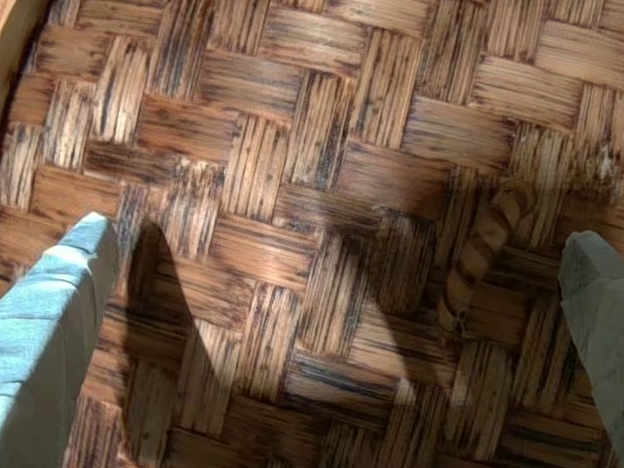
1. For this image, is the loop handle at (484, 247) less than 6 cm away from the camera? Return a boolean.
false
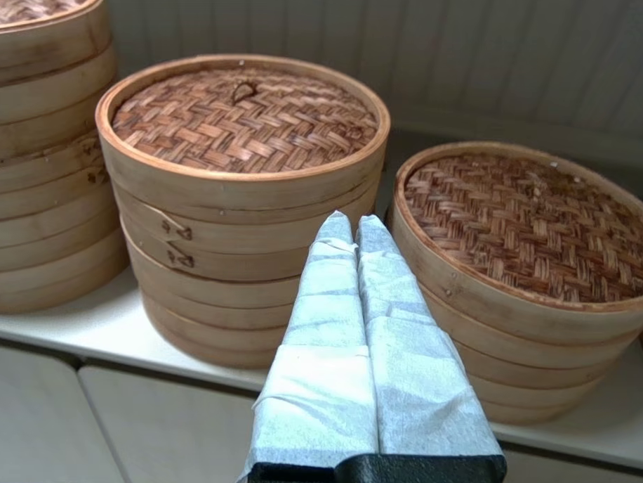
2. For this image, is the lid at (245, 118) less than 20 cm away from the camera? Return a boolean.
false
